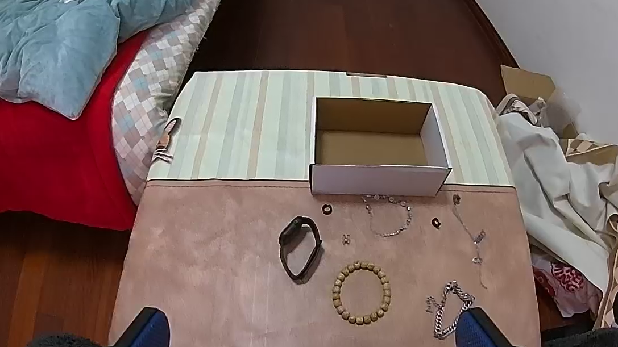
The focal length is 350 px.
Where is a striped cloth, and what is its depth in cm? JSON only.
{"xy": [246, 123], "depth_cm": 54.7}
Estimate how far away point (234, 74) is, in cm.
60.8
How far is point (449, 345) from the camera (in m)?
0.382
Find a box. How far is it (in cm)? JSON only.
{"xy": [369, 146], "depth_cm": 52.3}
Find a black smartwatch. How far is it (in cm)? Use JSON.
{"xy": [290, 235], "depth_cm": 44.2}
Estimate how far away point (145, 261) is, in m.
0.432
